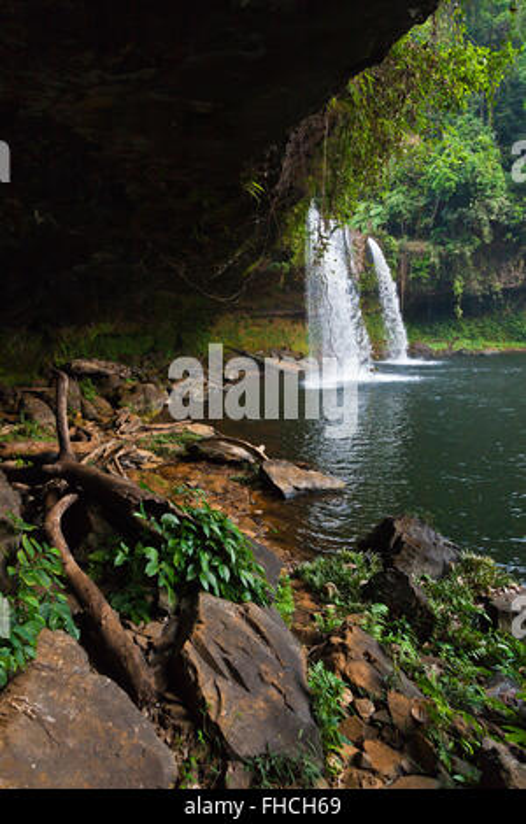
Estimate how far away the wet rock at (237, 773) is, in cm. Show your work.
Edges: (224, 775), (253, 775)
Actual span ≈ 11.5 cm
Span in pixels = 253 - 224 = 29 px
Focal length ≈ 450 px
Distance from the camera = focal length * actual span / span in pixels = 450 * 11.5 / 29 = 178.4 cm
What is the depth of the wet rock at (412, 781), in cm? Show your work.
Edges: (390, 785), (440, 785)
Actual span ≈ 22.0 cm
Span in pixels = 440 - 390 = 50 px
Distance from the camera = focal length * actual span / span in pixels = 450 * 22.0 / 50 = 198.0 cm
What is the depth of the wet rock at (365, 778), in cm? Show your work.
Edges: (340, 780), (383, 781)
Actual span ≈ 19.1 cm
Span in pixels = sqrt((383 - 340)^2 + (781 - 780)^2) = 43 px
Distance from the camera = focal length * actual span / span in pixels = 450 * 19.1 / 43 = 199.9 cm
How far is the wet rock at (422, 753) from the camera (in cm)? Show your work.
Edges: (408, 736), (437, 771)
Actual span ≈ 21.2 cm
Span in pixels = sqrt((437 - 408)^2 + (771 - 736)^2) = 45 px
Distance from the camera = focal length * actual span / span in pixels = 450 * 21.2 / 45 = 212.0 cm
